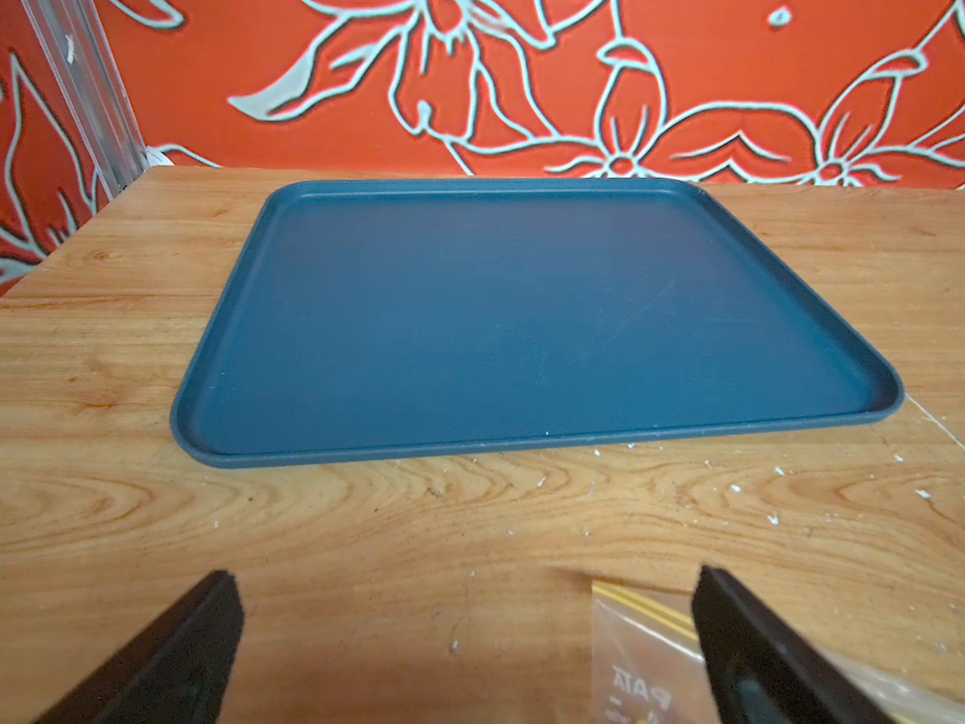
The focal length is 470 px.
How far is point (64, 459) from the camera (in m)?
0.217
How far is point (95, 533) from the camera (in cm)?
19.2
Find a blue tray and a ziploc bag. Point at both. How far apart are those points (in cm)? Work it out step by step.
Blue tray: at (462, 314), depth ≈ 30.4 cm
Ziploc bag: at (658, 720), depth ≈ 15.4 cm
Gap in the image plane ≈ 14.3 cm
Depth gap = 30.4 - 15.4 = 15.0 cm
Straight-line distance = √(gap in the image plane² + depth gap²) = √(14.3² + 15.0²) = 20.7 cm
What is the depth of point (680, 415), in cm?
24.6
